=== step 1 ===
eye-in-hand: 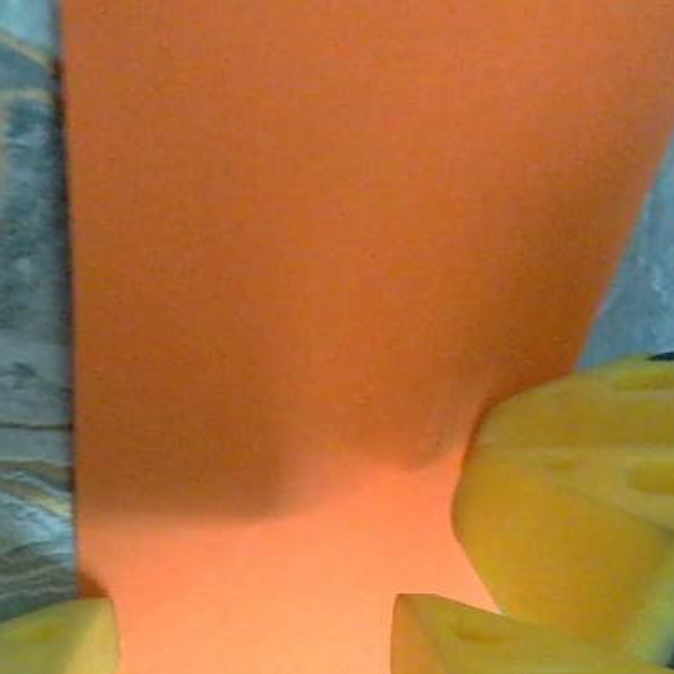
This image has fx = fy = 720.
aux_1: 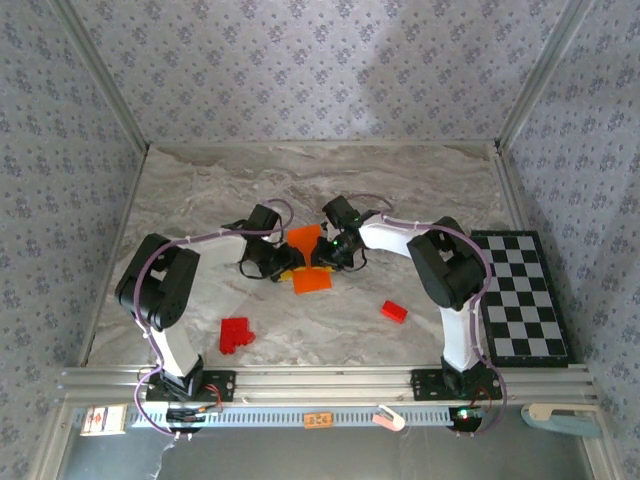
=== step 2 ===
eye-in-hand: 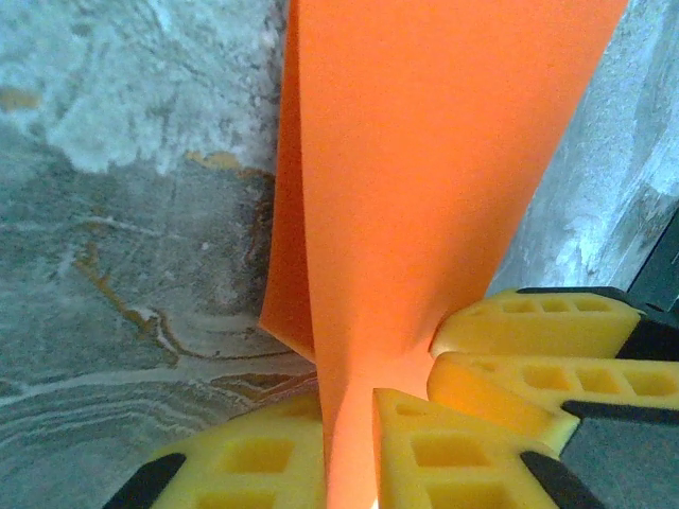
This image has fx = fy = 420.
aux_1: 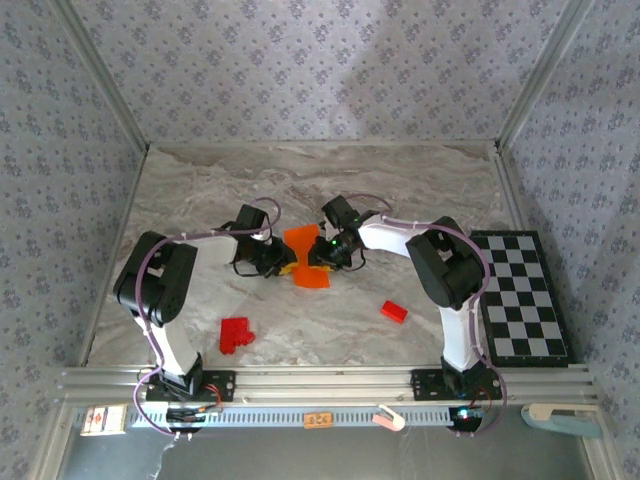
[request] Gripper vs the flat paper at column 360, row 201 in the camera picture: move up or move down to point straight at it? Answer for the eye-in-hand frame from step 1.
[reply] That's a move up.
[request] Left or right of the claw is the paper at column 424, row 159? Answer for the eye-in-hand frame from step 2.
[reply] It's right for the paper at column 424, row 159.
